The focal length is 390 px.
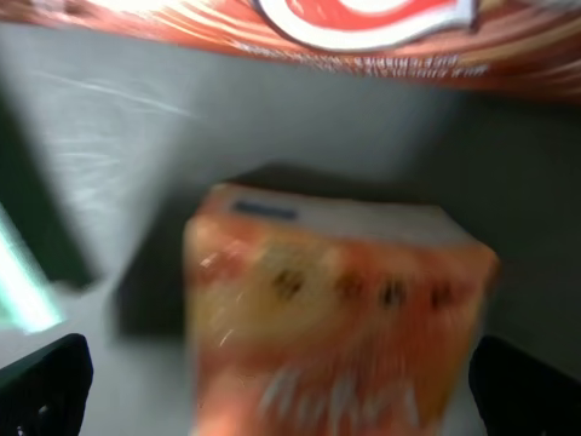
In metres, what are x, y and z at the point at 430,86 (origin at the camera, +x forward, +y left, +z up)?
(0.086, -0.030, 0.029)

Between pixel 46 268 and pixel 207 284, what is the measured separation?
0.178ft

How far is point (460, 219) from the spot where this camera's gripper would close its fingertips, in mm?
57

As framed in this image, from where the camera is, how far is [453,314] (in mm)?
72

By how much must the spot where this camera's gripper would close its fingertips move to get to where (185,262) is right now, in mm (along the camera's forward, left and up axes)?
(3, 22, 23)

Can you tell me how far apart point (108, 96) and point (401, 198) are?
2.75 inches

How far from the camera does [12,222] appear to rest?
3.64 inches

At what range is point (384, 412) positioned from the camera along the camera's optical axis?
77mm

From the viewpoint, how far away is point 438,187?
0.094 m

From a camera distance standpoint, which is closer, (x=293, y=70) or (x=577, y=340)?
(x=293, y=70)

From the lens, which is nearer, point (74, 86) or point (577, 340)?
point (74, 86)

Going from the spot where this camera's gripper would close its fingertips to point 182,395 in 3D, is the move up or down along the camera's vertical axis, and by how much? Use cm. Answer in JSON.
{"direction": "down", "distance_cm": 1.8}

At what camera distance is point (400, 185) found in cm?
9.3

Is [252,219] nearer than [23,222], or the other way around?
[252,219]

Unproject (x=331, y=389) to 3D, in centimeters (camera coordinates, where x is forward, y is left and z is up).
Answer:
(7.5, -0.8, -3.3)

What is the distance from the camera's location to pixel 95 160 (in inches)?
3.46

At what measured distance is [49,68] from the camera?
80 mm

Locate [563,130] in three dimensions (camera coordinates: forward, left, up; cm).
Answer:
(9.1, -6.2, 2.0)

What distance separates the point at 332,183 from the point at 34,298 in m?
0.074

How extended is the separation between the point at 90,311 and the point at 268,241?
0.063 metres

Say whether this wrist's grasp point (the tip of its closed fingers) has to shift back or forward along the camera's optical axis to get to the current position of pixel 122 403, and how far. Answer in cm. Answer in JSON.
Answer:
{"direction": "forward", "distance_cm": 1.9}

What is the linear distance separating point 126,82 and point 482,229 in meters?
0.090

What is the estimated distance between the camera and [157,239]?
0.313ft

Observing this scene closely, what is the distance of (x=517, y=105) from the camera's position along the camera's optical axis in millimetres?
89
